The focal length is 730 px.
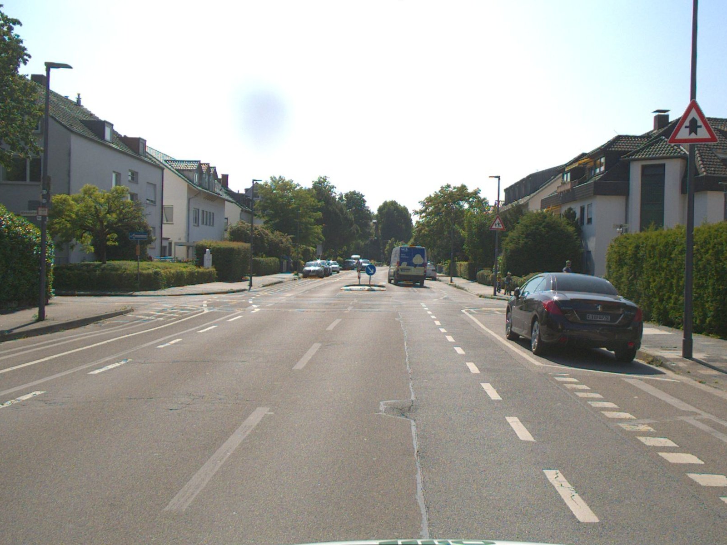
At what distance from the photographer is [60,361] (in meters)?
11.2

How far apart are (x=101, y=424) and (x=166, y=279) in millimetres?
29923

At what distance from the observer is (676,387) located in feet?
31.8

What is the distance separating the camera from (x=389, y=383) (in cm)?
913

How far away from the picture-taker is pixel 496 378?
31.4 ft

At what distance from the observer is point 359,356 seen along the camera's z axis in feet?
38.2

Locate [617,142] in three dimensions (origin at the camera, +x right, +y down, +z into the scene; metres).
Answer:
(15.97, -7.81, 45.44)

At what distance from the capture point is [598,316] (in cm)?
1210

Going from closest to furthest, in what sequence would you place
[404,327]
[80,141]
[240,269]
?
[404,327]
[80,141]
[240,269]

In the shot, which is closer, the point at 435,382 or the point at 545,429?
the point at 545,429

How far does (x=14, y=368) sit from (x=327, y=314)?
440 inches

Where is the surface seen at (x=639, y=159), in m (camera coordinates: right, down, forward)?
(16.28, -6.36, 42.47)

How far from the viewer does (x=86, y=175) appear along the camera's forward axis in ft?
134

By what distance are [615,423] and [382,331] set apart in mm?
8617

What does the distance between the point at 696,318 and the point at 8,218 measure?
1733 cm

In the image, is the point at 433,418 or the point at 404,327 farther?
the point at 404,327

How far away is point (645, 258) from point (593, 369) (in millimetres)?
10847

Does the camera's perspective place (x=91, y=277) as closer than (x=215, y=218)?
Yes

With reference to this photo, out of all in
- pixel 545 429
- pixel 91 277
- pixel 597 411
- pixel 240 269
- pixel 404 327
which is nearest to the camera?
pixel 545 429

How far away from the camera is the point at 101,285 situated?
3296cm

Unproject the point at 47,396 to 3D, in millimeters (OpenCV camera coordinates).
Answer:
(-3495, 1307, 8305)

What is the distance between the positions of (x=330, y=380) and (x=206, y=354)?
10.5 feet

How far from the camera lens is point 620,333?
1211 cm
